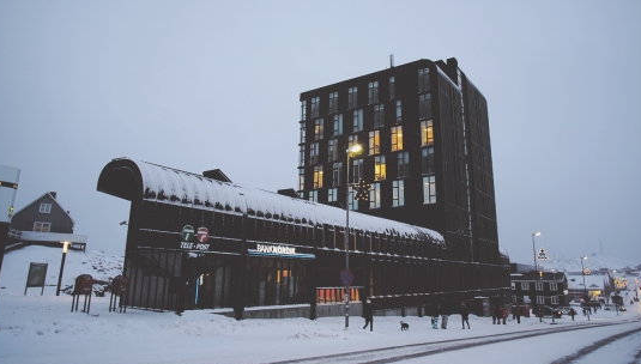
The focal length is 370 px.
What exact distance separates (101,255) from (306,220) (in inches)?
1703

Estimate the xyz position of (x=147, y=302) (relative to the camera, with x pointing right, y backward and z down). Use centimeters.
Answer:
(-1086, -2332, 760)

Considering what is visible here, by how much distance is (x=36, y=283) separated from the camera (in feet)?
91.5

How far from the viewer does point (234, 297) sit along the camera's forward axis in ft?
77.2

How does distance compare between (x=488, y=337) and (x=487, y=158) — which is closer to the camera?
(x=488, y=337)

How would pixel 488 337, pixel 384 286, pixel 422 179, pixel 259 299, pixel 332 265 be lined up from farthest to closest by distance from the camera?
pixel 422 179, pixel 384 286, pixel 332 265, pixel 259 299, pixel 488 337

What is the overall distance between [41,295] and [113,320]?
721 inches

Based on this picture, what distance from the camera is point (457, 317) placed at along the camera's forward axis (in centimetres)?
4139

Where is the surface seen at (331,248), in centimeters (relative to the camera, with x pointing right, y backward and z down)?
(97, -3224, 582)

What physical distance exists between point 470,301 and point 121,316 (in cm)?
5035

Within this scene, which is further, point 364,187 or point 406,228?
point 406,228

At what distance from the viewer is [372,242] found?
37298 mm

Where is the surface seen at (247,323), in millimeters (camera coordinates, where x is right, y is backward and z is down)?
(-4007, -20243, 7820)

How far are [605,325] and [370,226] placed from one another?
1082 inches

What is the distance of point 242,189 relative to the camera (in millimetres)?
27218

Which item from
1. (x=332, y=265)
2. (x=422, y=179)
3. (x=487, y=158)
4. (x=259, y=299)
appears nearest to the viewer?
(x=259, y=299)

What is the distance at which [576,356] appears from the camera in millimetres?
13748

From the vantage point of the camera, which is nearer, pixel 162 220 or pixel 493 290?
pixel 162 220

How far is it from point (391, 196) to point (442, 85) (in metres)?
19.2

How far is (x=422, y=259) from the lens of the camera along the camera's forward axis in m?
45.3

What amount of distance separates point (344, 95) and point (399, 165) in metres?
16.5

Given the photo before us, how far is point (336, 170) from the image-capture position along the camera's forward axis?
61795 millimetres

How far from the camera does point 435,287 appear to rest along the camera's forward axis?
154ft
